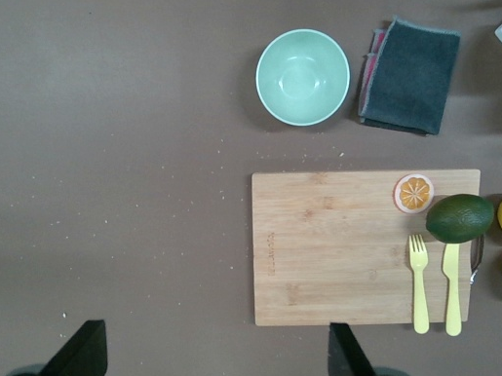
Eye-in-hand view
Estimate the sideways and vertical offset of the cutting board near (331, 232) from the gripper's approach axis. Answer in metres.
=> 0.141 metres right, then 0.041 metres down
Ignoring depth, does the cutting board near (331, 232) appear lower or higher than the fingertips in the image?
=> higher
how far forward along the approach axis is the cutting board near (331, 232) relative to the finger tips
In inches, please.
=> 15.3 inches
